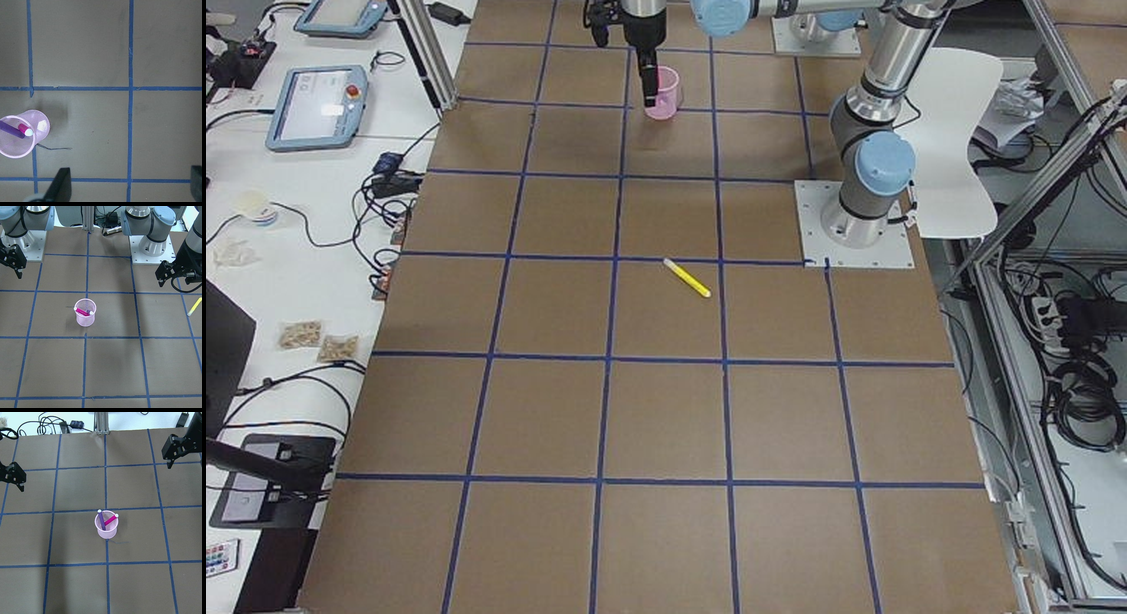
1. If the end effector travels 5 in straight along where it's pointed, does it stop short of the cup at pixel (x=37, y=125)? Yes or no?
Yes.
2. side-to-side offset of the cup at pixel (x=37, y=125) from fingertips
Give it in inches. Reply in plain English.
Relative to the jaws, the side-to-side position of the cup at pixel (x=37, y=125) is 7.4 in left.
